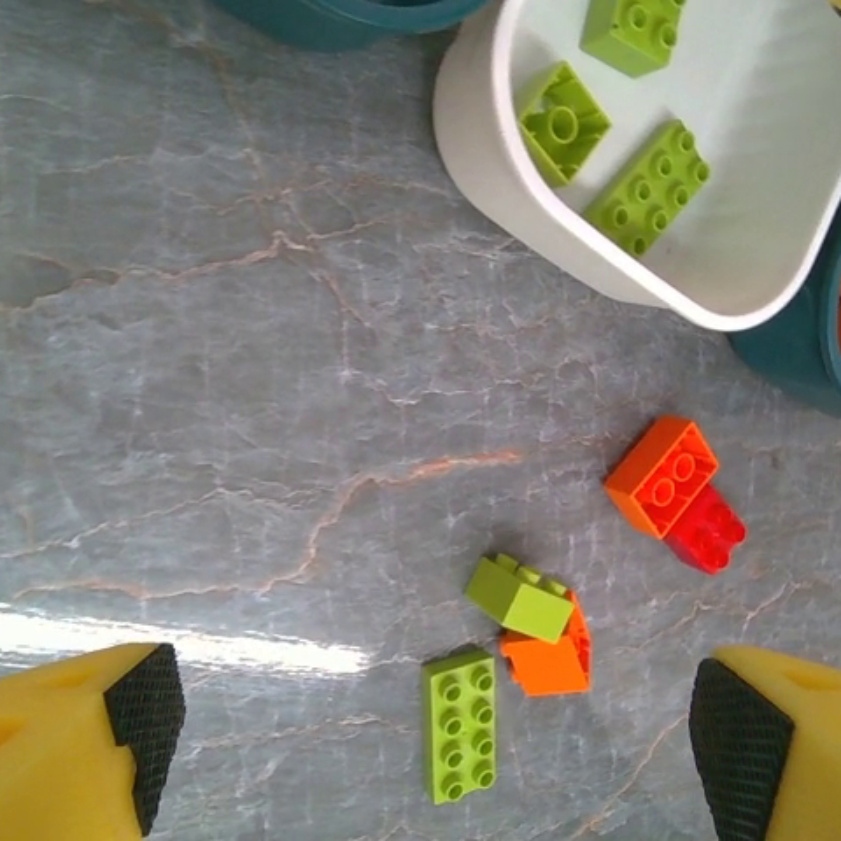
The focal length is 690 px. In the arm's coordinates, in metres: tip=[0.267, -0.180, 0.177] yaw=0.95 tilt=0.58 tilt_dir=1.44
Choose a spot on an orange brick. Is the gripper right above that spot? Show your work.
Orange brick: at (659, 477)
Going straight down, the gripper lands at: (197, 448)
Gap right in the picture ≈ 0.197 m
Gap up in the picture ≈ -0.033 m
Picture right, in the arm's axes = (cos(yaw), sin(yaw)) = (cos(0.95), sin(0.95)) = (0.582, 0.813)
Picture up, in the arm's axes = (-sin(yaw), cos(yaw)) = (-0.813, 0.582)
Move = gap right × picture right + gap up × picture up = 0.197 × (0.582, 0.813) + (-0.033) × (-0.813, 0.582) = (0.141, 0.141) m
New position = tip + move = (0.267, -0.180) + (0.141, 0.141) = (0.408, -0.039) m
Distance to move = √(0.141² + 0.141²) = 0.199 m
Lined up (within 0.02 m)? 0.199 ≥ 0.02, so no
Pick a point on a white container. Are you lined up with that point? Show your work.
White container: at (777, 86)
Going straight down, the gripper lands at: (197, 448)
Gap right in the picture ≈ 0.264 m
Gap up in the picture ≈ 0.142 m
Picture right, in the arm's axes = (cos(yaw), sin(yaw)) = (cos(0.95), sin(0.95)) = (0.582, 0.813)
Picture up, in the arm's axes = (-sin(yaw), cos(yaw)) = (-0.813, 0.582)
Move = gap right × picture right + gap up × picture up = 0.264 × (0.582, 0.813) + 0.142 × (-0.813, 0.582) = (0.038, 0.297) m
New position = tip + move = (0.267, -0.180) + (0.038, 0.297) = (0.305, 0.117) m
Distance to move = √(0.038² + 0.297²) = 0.299 m
Lined up (within 0.02 m)? 0.299 ≥ 0.02, so no
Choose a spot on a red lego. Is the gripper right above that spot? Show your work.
Red lego: at (703, 538)
Going straight down, the gripper lands at: (197, 448)
Gap right in the picture ≈ 0.227 m
Gap up in the picture ≈ -0.069 m
Picture right, in the arm's axes = (cos(yaw), sin(yaw)) = (cos(0.95), sin(0.95)) = (0.582, 0.813)
Picture up, in the arm's axes = (-sin(yaw), cos(yaw)) = (-0.813, 0.582)
Move = gap right × picture right + gap up × picture up = 0.227 × (0.582, 0.813) + (-0.069) × (-0.813, 0.582) = (0.188, 0.144) m
New position = tip + move = (0.267, -0.180) + (0.188, 0.144) = (0.455, -0.036) m
Distance to move = √(0.188² + 0.144²) = 0.237 m
Lined up (within 0.02 m)? 0.237 ≥ 0.02, so no
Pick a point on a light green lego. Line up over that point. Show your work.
Light green lego: at (458, 691)
Going straight down, the gripper lands at: (197, 448)
Gap right in the picture ≈ 0.096 m
Gap up in the picture ≈ -0.116 m
Picture right, in the arm's axes = (cos(yaw), sin(yaw)) = (cos(0.95), sin(0.95)) = (0.582, 0.813)
Picture up, in the arm's axes = (-sin(yaw), cos(yaw)) = (-0.813, 0.582)
Move = gap right × picture right + gap up × picture up = 0.096 × (0.582, 0.813) + (-0.116) × (-0.813, 0.582) = (0.150, 0.011) m
New position = tip + move = (0.267, -0.180) + (0.150, 0.011) = (0.417, -0.169) m
Distance to move = √(0.150² + 0.011²) = 0.150 m
Lined up before the move (within 0.02 m)? 0.150 ≥ 0.02, so no
